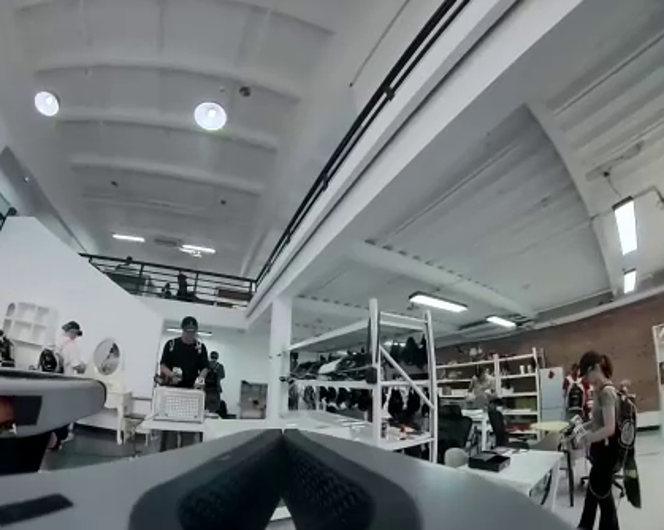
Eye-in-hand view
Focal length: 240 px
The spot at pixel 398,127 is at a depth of 1.5 metres.
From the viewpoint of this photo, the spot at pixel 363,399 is 2.3 metres away.
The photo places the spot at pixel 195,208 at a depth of 5.8 metres.
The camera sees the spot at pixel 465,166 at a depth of 1.7 metres.
